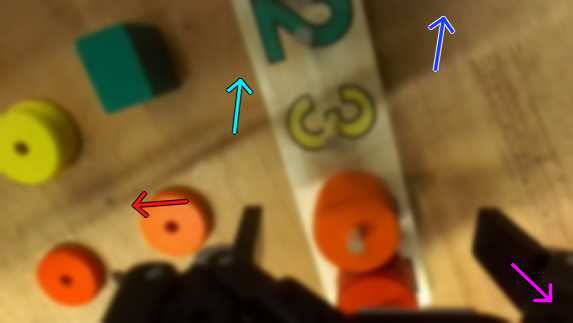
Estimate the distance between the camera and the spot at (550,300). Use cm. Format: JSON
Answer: {"value_cm": 8.9}
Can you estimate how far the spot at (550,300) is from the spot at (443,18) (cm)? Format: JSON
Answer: {"value_cm": 12.8}
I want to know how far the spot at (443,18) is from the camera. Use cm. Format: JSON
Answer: {"value_cm": 17.5}
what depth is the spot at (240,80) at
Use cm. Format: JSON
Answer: {"value_cm": 19.4}
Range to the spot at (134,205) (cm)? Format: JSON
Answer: {"value_cm": 22.1}
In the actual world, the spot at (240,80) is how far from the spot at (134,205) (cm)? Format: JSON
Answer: {"value_cm": 9.3}
